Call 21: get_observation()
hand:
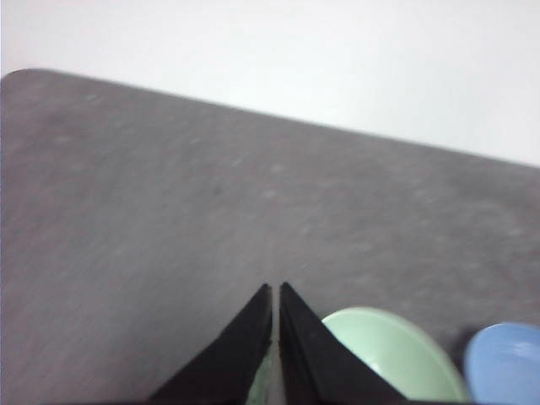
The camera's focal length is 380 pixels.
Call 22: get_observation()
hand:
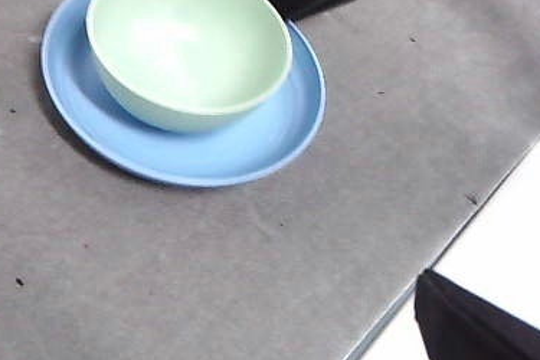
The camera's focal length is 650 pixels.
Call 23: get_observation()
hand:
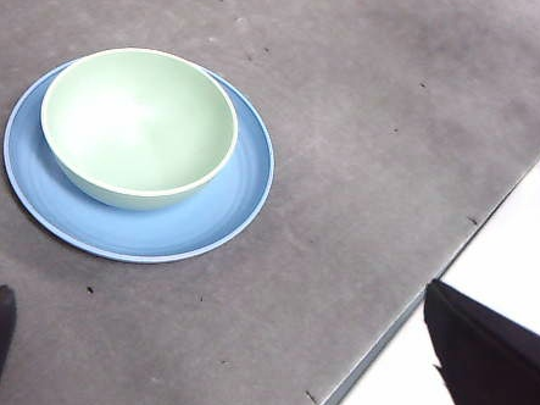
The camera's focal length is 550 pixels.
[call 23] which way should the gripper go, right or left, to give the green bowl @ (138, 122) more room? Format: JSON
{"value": "right"}
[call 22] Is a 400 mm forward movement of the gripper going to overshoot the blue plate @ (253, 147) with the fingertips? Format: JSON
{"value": true}
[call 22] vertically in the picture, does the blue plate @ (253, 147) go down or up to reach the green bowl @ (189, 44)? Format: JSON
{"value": "up"}
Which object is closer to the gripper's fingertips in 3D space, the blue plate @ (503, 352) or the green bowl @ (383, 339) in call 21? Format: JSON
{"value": "green bowl"}
